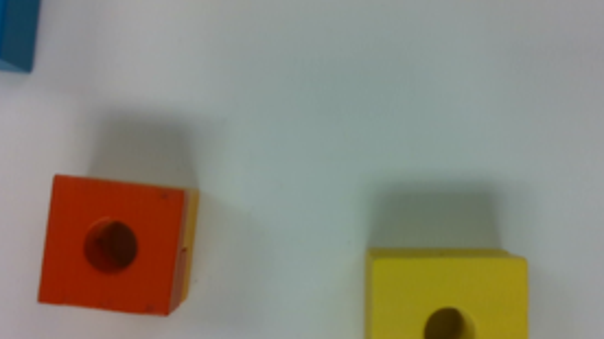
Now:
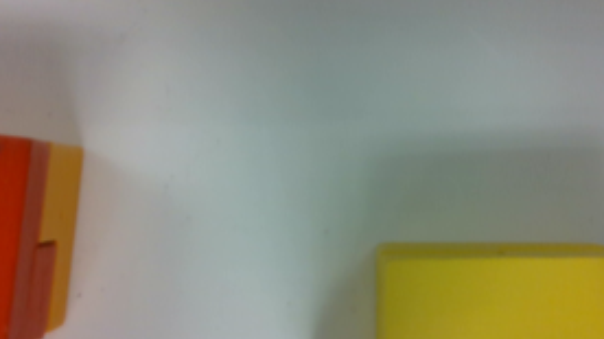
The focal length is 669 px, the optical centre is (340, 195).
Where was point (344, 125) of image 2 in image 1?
[360, 175]
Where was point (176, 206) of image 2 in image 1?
[255, 226]
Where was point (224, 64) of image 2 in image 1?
[285, 137]
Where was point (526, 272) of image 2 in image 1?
[465, 267]
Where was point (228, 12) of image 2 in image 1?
[288, 105]
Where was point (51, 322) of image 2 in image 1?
[183, 297]
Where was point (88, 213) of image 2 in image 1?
[202, 230]
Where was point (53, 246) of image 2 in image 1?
[186, 250]
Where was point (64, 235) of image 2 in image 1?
[190, 243]
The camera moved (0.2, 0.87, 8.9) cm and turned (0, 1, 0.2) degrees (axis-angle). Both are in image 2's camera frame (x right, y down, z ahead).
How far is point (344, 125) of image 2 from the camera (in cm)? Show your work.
Same point in image 1: (360, 175)
Lens distortion: small
With the camera's turn undone = (360, 175) rotated by (0, -1, -0.2) degrees = (348, 175)
Disparity in y = 175 - 125 = 50 px
Pixels from centre = 175 - 195 = -20 px
Depth = (focal length * move down - pixels from centre * move ahead) / disparity = (669 * 0.87 - (-20) * 8.9) / 50 = (582.03 - (-178)) / 50 = 760.03 / 50 = 15.2 cm
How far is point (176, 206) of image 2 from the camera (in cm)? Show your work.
Same point in image 1: (255, 226)
Lens distortion: small
With the camera's turn undone = (255, 226) rotated by (0, -1, -0.2) degrees = (243, 226)
Disparity in x = 243 - 176 = 67 px
Pixels from centre = 243 - 340 = -97 px
Depth = (focal length * move right - pixels from centre * move ahead) / disparity = (669 * 0.2 - (-97) * 8.9) / 67 = (133.8 - (-863.3)) / 67 = 997.1 / 67 = 14.9 cm
